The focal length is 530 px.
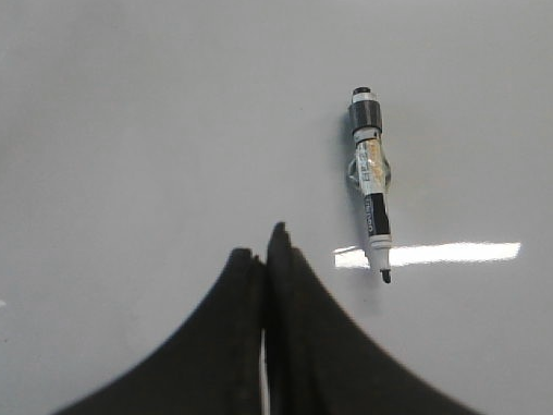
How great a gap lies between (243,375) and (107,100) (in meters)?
0.378

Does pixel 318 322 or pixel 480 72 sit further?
pixel 480 72

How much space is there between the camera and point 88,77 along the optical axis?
417 millimetres

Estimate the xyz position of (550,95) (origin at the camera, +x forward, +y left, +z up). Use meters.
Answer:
(0.396, -0.203, 0.083)

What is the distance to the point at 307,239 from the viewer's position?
0.389m

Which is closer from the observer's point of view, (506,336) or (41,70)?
(506,336)

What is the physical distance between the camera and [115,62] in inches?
16.47

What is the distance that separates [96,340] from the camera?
0.383 metres

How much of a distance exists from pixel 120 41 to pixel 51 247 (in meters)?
0.169

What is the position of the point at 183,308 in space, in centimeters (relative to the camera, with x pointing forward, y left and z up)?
(38.4, 6.6, -7.1)

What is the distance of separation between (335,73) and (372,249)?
0.141 metres

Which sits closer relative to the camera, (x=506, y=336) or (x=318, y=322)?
(x=318, y=322)

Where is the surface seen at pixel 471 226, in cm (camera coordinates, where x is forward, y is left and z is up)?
(38.4, -13.8, -1.3)

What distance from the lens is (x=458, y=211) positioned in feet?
1.266

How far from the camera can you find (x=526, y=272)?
1.234ft

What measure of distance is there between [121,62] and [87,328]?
203 mm

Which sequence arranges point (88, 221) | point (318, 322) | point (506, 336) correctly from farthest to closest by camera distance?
1. point (88, 221)
2. point (506, 336)
3. point (318, 322)

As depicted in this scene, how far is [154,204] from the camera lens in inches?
15.66

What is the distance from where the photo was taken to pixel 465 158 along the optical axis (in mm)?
392

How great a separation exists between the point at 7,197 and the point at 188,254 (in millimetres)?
147

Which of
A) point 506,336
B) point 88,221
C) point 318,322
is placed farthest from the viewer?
point 88,221

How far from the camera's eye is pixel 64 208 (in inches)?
15.77

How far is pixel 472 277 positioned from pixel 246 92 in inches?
8.36
